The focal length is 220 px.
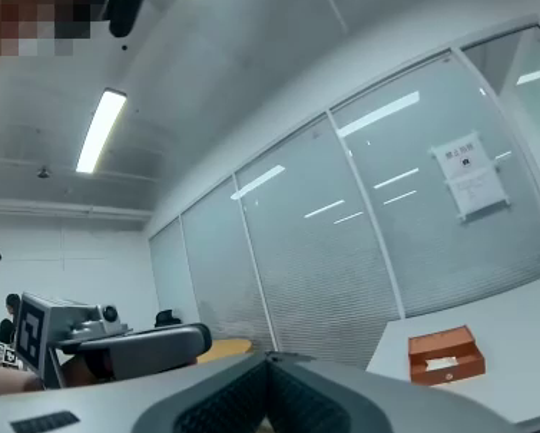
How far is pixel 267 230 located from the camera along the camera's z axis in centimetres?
194.0

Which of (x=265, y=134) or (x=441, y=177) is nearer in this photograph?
(x=441, y=177)

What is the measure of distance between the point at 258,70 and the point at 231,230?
5.874 ft

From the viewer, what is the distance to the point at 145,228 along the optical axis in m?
3.506

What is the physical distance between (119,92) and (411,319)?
2.770 meters

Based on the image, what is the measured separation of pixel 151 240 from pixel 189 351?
3.790 meters

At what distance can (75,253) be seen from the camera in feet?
8.504

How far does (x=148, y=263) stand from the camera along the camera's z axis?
3.301 m

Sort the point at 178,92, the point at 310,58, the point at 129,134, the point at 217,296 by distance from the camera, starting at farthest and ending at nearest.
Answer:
the point at 129,134, the point at 178,92, the point at 217,296, the point at 310,58

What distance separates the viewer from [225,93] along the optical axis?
249.6cm

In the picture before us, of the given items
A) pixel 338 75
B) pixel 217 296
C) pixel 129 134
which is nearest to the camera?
pixel 338 75

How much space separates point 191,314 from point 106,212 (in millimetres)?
2008

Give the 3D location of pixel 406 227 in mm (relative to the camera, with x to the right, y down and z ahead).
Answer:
(893, 52, 1287)

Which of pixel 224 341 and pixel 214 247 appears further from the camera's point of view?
pixel 214 247

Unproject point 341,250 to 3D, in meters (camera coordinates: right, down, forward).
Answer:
(0.527, 0.240, 1.525)

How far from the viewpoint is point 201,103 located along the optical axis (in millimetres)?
2713

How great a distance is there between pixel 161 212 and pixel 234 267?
1.794m

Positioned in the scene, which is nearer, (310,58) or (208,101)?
(310,58)

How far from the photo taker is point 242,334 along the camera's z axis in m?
1.980

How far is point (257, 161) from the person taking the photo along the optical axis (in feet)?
6.907

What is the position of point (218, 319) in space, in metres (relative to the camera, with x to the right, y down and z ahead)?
(-0.583, 1.148, 2.211)

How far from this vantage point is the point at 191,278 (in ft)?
8.401

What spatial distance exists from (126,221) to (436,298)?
4.283 meters
